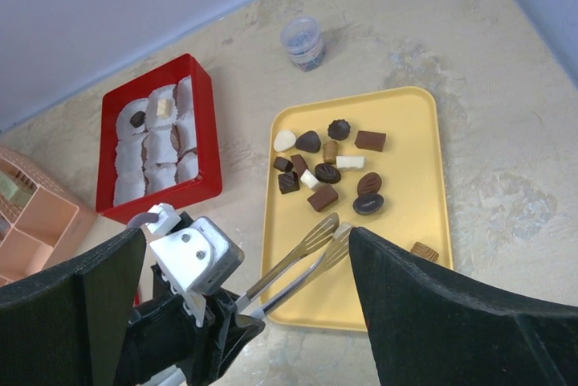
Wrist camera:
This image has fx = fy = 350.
[request] quick check: the yellow tray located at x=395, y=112 left or right of the tool tip
[reply] right
[request] Exercise: find the lateral displacement from the fingertips to the brown chocolate located at x=369, y=184. I need it in millimeters. Positive means right.
[reply] +149
[request] How much does the wrist need to advance for the fingertips to be even with the yellow tray? I need it in millimeters.
[reply] 296
[request] how far are the fingertips from the red box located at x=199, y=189? I need it in millimeters.
[reply] 369
[request] Looking at this photo, what's the depth of the brown chocolate located at x=369, y=184? I need it in millimeters.
[reply] 429
